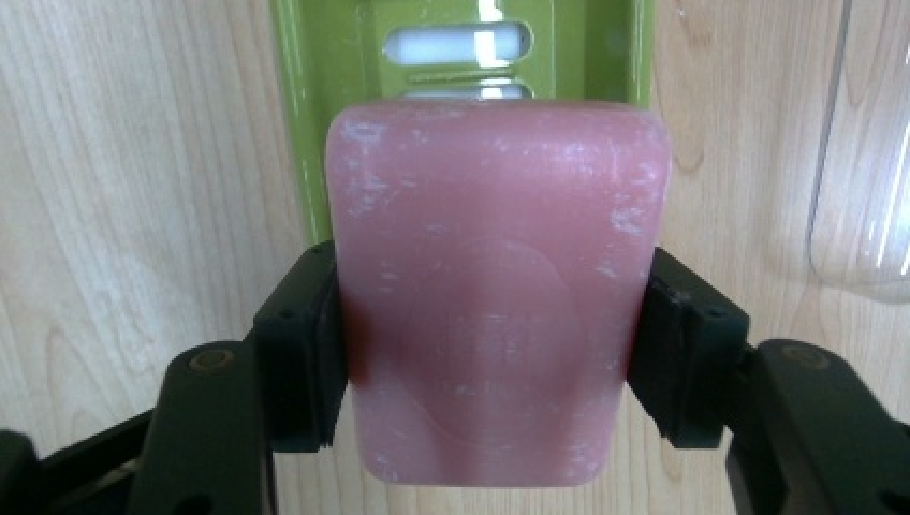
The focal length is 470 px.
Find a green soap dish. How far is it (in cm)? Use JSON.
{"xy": [483, 48], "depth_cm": 13.4}
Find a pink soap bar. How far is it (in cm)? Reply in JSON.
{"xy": [496, 196], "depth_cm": 6.0}
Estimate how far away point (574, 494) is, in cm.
18.7
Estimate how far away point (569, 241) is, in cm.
6.3
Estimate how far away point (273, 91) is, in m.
0.14
